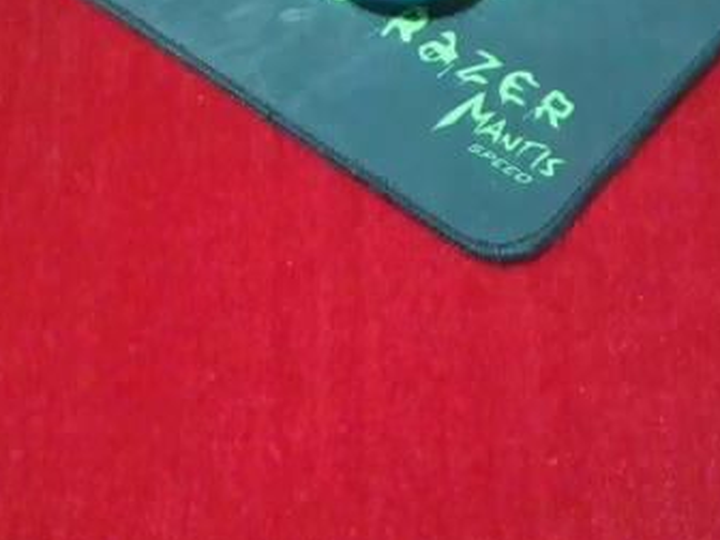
In the real scene, point (286, 213) and point (187, 82) are separated by 63 mm, point to point.
The distance separating point (365, 189) and point (369, 371) is roughly 64 mm.
The actual distance between point (547, 373) and point (328, 318) is close to 67 mm.
